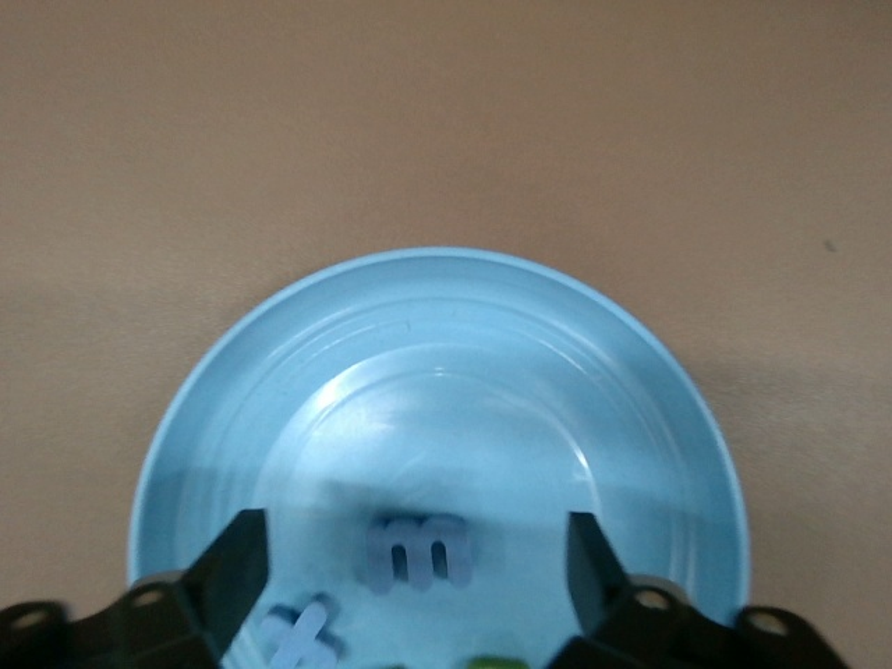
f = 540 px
Is the gripper going to be short of the blue plate at pixel (468, 383) even after moving 0.072 m in the direction it points?
(a) Yes
(b) No
=> b
How far should you strafe to line up with the blue plate at pixel (468, 383), in m?
=> 0.017 m right
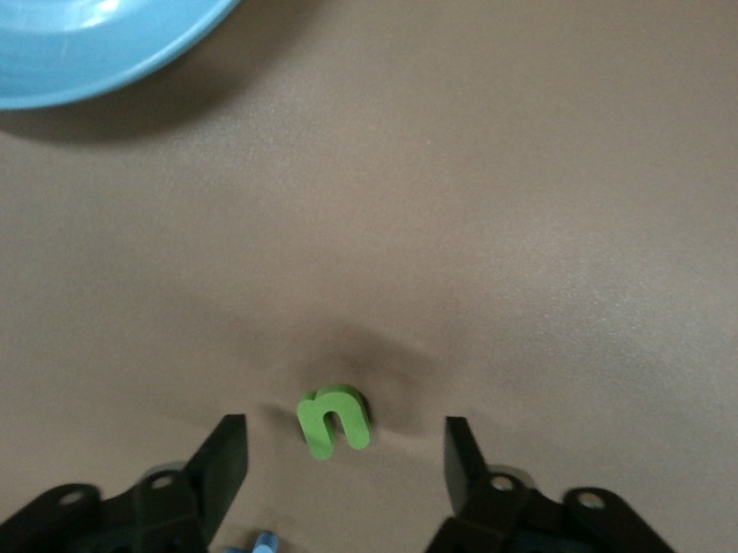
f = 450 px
How far should you strafe to line up with the blue plate at pixel (67, 51)?
(a) 0.090 m left
(b) 0.090 m right
=> a
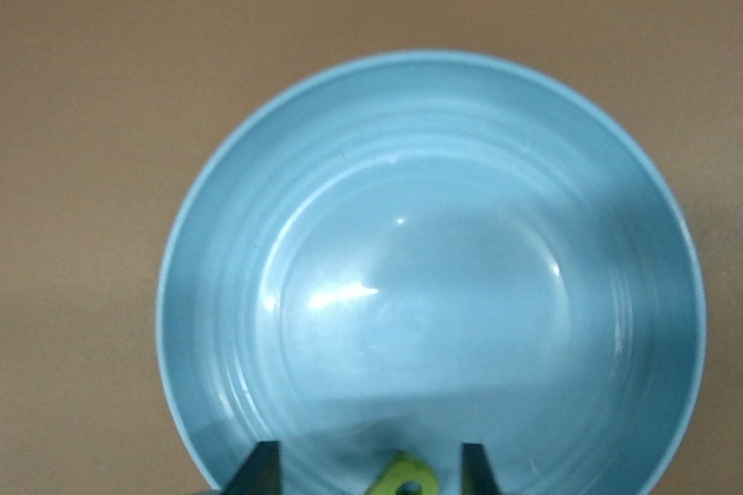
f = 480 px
How far should you strafe to line up with the blue plate at pixel (428, 256)?
(a) 0.022 m right
(b) 0.022 m left
=> a
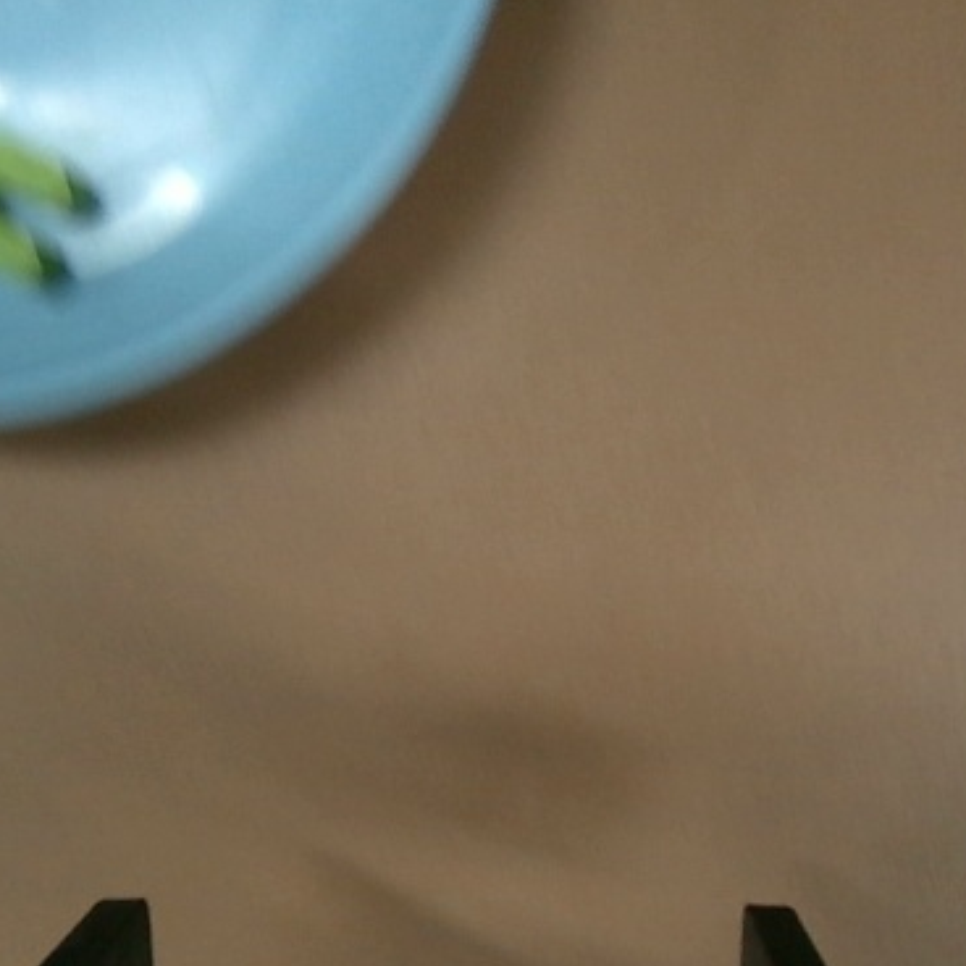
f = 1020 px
How far should you strafe to line up with the blue plate at pixel (242, 93)?
(a) 0.039 m left
(b) 0.039 m right
=> a
